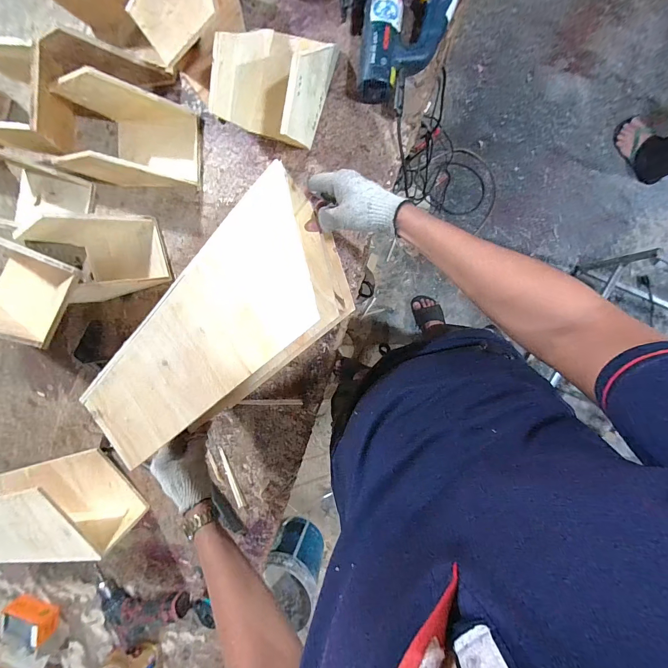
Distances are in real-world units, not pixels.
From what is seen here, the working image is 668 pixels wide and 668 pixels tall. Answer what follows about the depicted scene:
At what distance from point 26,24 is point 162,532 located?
3.580ft

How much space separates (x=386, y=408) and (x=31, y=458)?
911 millimetres

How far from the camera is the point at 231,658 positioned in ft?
1.208

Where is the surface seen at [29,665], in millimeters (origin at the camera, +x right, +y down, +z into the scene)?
(-729, 795, 769)

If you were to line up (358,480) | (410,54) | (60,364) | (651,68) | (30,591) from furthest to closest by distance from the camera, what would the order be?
(651,68), (30,591), (60,364), (410,54), (358,480)

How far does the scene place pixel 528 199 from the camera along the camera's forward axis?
3.947ft

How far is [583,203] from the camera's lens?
117.2cm

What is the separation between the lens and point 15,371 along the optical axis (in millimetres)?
755

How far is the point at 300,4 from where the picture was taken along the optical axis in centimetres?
58.3

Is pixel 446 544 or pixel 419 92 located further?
pixel 419 92

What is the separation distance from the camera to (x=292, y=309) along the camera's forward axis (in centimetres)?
36.7

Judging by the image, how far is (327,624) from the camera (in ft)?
0.811

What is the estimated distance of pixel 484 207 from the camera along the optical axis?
1.223 metres

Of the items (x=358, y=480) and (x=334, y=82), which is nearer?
(x=358, y=480)

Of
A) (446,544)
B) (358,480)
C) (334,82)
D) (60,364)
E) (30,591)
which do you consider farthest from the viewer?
(30,591)

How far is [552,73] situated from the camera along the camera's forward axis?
1.140 m

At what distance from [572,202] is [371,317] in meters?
0.842

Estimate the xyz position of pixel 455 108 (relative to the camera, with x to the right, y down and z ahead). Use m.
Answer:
(0.463, -0.855, 1.219)

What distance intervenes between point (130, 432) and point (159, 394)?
70mm

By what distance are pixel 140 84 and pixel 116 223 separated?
0.265 m

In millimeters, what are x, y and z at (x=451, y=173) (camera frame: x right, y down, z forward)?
(449, -616, 1230)

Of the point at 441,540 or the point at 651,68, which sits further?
the point at 651,68

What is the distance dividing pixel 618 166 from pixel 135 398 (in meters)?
1.613
